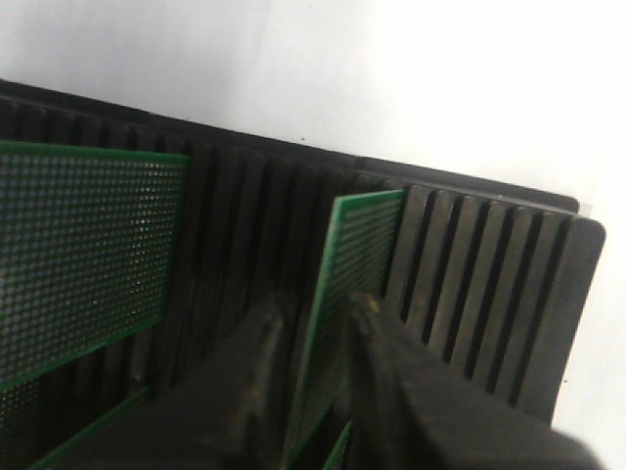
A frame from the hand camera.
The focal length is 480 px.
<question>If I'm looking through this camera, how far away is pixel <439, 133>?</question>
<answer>20.2 centimeters</answer>
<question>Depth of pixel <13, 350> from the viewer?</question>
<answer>11.7 centimeters</answer>
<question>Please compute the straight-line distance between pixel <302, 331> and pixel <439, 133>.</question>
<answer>9.9 centimeters</answer>
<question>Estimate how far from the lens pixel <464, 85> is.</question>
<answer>20.2 centimeters</answer>
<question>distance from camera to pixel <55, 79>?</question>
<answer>20.1 centimeters</answer>
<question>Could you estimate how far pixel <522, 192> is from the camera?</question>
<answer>20.0 centimeters</answer>
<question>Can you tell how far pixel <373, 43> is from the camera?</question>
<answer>20.1 centimeters</answer>
